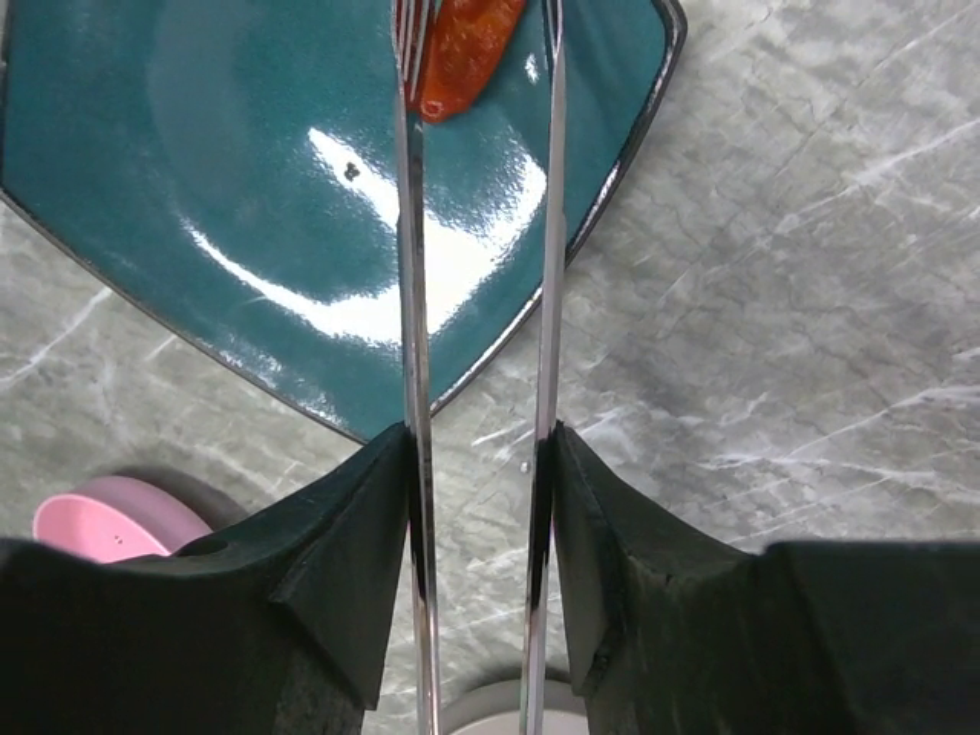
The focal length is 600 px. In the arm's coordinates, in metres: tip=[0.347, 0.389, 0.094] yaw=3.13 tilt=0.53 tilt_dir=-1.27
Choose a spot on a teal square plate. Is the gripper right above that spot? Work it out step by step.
Teal square plate: at (215, 186)
Spot straight below the gripper: (526, 339)
Offset right in the image ≈ -0.105 m
Offset up in the image ≈ 0.054 m
Image right, in the arm's axes = (cos(yaw), sin(yaw)) = (cos(3.13), sin(3.13)) = (-1.000, 0.012)
Image up, in the arm's axes = (-sin(yaw), cos(yaw)) = (-0.012, -1.000)
Move = offset right × image right + offset up × image up = -0.105 × (-1.000, 0.012) + 0.054 × (-0.012, -1.000) = (0.104, -0.055) m
Target = tip + move = (0.347, 0.389) + (0.104, -0.055) = (0.451, 0.334) m
Distance to move = √(0.104² + (-0.055)²) = 0.118 m
Lined up (within 0.02 m)? 0.118 ≥ 0.02, so no
